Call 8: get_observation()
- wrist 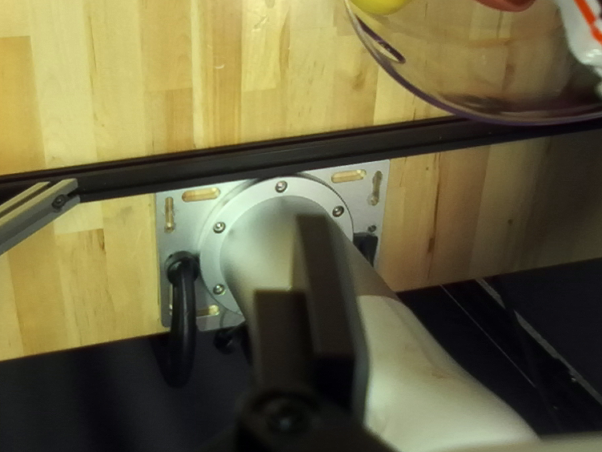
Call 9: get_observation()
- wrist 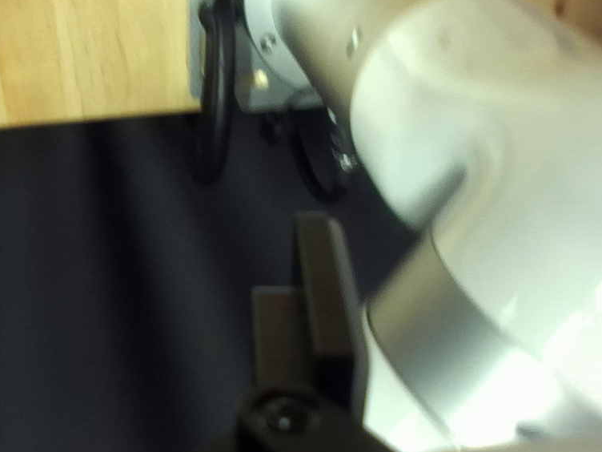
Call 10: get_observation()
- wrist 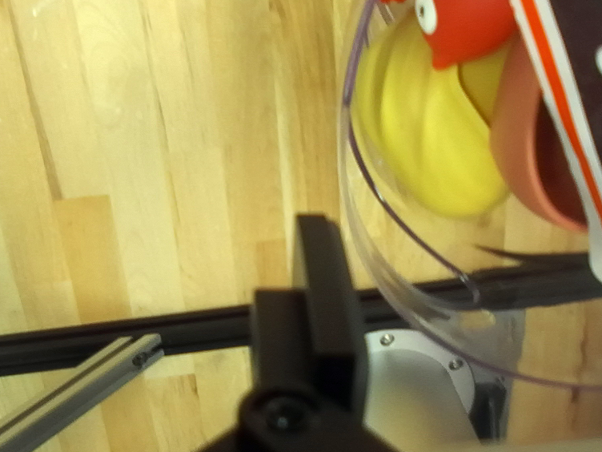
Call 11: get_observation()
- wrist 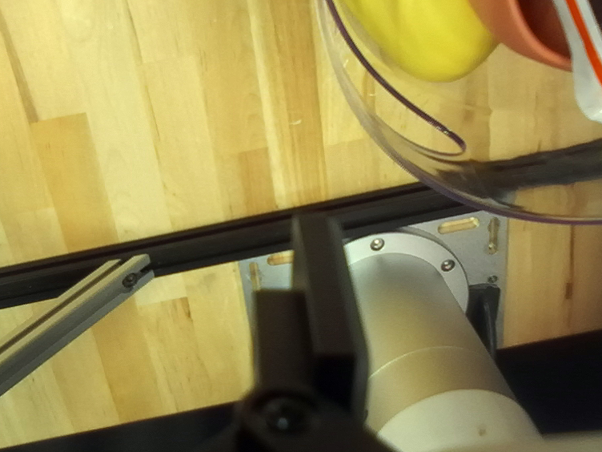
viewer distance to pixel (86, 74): 50 centimetres
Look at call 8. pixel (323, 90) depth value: 63 centimetres
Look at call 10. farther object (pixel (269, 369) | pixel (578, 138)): Pixel (578, 138)
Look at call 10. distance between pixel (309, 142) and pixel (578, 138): 24 centimetres
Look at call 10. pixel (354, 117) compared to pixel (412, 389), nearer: Pixel (354, 117)
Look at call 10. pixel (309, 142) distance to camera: 52 centimetres
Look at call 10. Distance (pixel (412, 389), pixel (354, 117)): 24 centimetres
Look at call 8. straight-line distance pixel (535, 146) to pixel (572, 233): 11 centimetres
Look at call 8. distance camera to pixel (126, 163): 60 centimetres
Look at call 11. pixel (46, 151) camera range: 52 centimetres
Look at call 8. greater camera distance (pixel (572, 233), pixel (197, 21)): Pixel (572, 233)
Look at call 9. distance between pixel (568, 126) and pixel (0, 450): 46 centimetres
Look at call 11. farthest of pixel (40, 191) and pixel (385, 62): Pixel (40, 191)
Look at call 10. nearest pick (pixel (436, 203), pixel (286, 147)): Pixel (436, 203)
